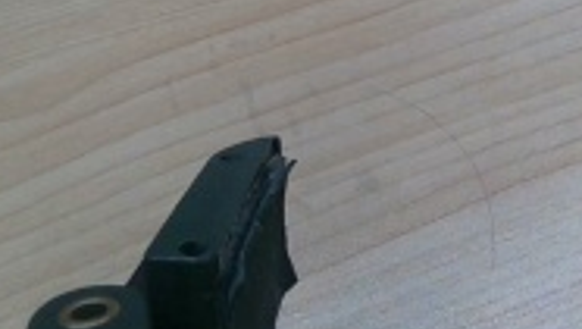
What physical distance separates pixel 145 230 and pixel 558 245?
9.5 cm

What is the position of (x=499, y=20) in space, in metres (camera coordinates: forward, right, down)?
(0.181, 0.057, -0.040)

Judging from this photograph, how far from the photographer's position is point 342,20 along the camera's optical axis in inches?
7.42

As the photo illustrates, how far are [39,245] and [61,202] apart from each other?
12 millimetres

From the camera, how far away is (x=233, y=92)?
0.18 m

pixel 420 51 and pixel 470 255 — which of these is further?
pixel 420 51

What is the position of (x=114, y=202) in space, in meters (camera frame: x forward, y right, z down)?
(0.170, -0.042, 0.009)

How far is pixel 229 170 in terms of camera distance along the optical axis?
9.1 centimetres

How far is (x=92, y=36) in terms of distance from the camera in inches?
7.83

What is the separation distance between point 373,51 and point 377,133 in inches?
1.03

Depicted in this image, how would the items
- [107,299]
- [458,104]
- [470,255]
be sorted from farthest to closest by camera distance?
[458,104] > [470,255] > [107,299]

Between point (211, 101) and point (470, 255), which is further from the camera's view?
point (211, 101)

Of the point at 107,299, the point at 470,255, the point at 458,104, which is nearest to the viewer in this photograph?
the point at 107,299

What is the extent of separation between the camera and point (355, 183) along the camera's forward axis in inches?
6.38

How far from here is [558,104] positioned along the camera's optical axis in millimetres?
164

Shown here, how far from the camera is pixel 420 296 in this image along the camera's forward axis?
0.477 ft

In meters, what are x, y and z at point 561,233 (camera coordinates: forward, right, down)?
(0.147, 0.061, 0.016)

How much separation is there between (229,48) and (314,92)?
0.03 m

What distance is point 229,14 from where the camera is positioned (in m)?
0.20

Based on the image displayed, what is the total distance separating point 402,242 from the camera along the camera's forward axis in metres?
0.15

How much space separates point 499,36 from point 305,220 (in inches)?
2.90

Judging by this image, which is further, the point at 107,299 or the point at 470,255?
the point at 470,255
